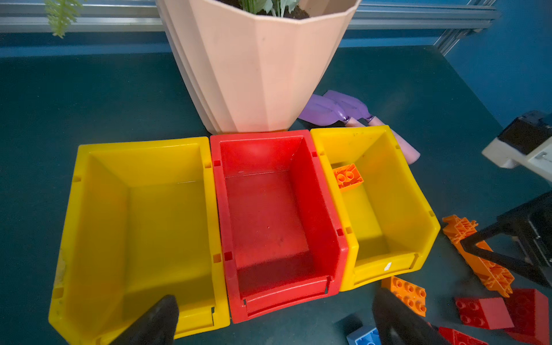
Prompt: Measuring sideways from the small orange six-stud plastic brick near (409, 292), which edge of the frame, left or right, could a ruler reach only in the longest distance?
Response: left

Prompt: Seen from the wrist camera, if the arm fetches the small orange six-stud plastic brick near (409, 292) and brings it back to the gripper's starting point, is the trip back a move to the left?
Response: yes

